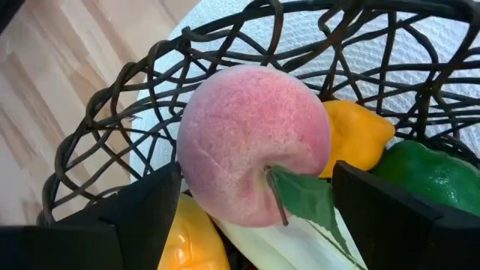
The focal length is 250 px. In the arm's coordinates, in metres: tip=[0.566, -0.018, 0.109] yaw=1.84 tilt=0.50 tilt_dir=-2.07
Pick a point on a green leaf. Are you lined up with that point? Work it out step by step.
Green leaf: at (306, 198)
Where the gripper would land: (262, 176)
Error right in the image ≈ 0.019 m
Error up in the image ≈ -0.005 m
Image right, in the arm's axes = (cos(yaw), sin(yaw)) = (cos(1.84), sin(1.84)) = (-0.266, 0.964)
Image up, in the arm's axes = (-sin(yaw), cos(yaw)) = (-0.964, -0.266)
Move = error right × image right + error up × image up = 0.019 × (-0.266, 0.964) + (-0.005) × (-0.964, -0.266) = (0.000, 0.020) m
Target = tip + move = (0.566, -0.018) + (0.000, 0.020) = (0.566, 0.002) m
Length of the move = √(0.000² + 0.020²) = 0.02000 m
Lined up (within 0.02 m)? 0.02000 ≥ 0.02, so no
